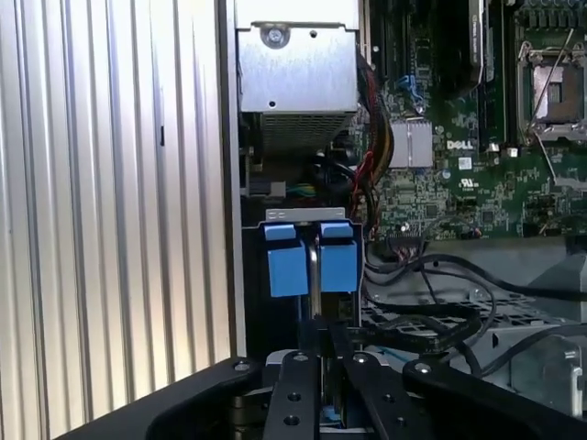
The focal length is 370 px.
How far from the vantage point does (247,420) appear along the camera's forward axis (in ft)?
0.302

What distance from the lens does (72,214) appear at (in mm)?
328

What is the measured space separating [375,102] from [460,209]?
0.500 feet

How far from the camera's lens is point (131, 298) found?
1.104ft

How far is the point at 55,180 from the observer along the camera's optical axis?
32.6cm

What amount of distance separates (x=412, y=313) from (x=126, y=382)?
271 millimetres

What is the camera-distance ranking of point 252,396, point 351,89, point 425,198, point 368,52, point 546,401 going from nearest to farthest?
point 252,396 → point 351,89 → point 546,401 → point 368,52 → point 425,198

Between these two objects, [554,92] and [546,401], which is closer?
[546,401]

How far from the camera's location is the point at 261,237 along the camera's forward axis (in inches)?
7.86

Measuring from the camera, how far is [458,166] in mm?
350

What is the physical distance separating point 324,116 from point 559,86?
30.4 centimetres

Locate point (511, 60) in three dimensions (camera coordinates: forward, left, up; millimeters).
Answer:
(346, -211, 159)

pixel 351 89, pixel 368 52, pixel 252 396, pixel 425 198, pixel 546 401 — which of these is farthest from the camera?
pixel 425 198

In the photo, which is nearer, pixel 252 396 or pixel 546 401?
pixel 252 396

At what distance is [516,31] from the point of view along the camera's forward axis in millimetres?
351

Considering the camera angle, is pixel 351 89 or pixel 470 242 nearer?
pixel 351 89

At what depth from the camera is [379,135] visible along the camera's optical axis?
0.271 m

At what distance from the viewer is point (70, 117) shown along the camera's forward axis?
1.074 feet

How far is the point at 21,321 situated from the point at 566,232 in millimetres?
527

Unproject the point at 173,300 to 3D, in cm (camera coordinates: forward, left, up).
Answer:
(34.2, 11.2, -7.1)

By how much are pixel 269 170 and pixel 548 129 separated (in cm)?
27.7

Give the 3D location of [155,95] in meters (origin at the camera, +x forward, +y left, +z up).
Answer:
(0.341, 0.130, 0.122)

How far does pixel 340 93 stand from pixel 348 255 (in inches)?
3.41
